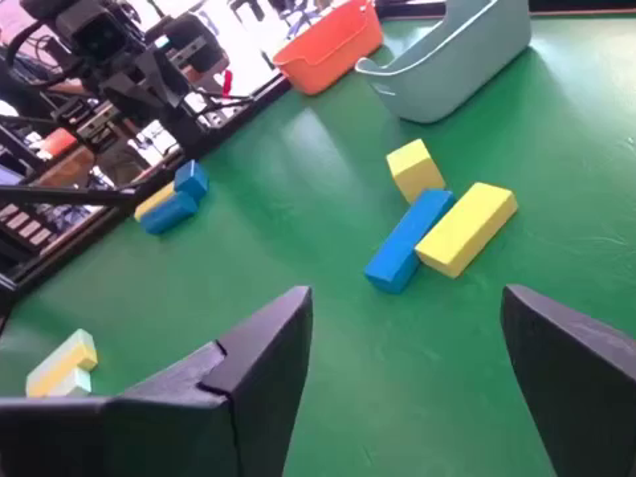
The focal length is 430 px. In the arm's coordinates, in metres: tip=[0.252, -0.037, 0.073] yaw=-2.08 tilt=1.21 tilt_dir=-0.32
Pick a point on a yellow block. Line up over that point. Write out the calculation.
Yellow block: at (453, 243)
Going straight down, the gripper lands at: (526, 461)
Gap right in the picture ~ -0.012 m
Gap up in the picture ~ 0.131 m
Picture right, in the arm's axes = (cos(yaw), sin(yaw)) = (cos(-2.08), sin(-2.08)) = (-0.487, -0.873)
Picture up, in the arm's axes = (-sin(yaw), cos(yaw)) = (0.873, -0.487)
Move = gap right * picture right + gap up * picture up = -0.012 * (-0.487, -0.873) + 0.131 * (0.873, -0.487) = (0.120, -0.053) m
Target = tip + move = (0.252, -0.037) + (0.120, -0.053) = (0.372, -0.090) m
Length of the move = sqrt(0.120**2 + (-0.053)**2) = 0.131 m
Lined up before the move (within 0.02 m)? 0.131 >= 0.02, so no
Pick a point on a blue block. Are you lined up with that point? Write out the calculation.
Blue block: at (395, 263)
Going straight down, the gripper lands at: (526, 461)
Gap right in the picture ~ -0.054 m
Gap up in the picture ~ 0.129 m
Picture right, in the arm's axes = (cos(yaw), sin(yaw)) = (cos(-2.08), sin(-2.08)) = (-0.487, -0.873)
Picture up, in the arm's axes = (-sin(yaw), cos(yaw)) = (0.873, -0.487)
Move = gap right * picture right + gap up * picture up = -0.054 * (-0.487, -0.873) + 0.129 * (0.873, -0.487) = (0.139, -0.016) m
Target = tip + move = (0.252, -0.037) + (0.139, -0.016) = (0.391, -0.053) m
Length of the move = sqrt(0.139**2 + (-0.016)**2) = 0.140 m
Lined up (within 0.02 m)? 0.140 >= 0.02, so no
